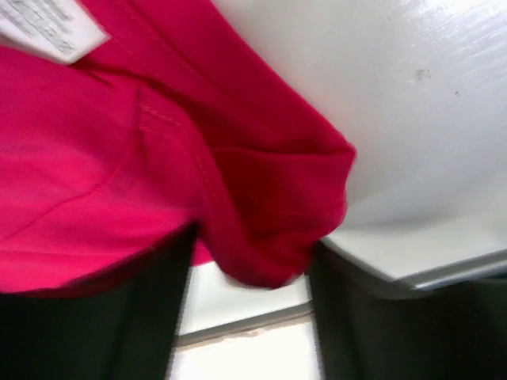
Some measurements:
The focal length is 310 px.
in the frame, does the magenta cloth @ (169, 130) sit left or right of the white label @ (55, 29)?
right
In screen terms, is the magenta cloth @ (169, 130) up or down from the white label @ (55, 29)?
down
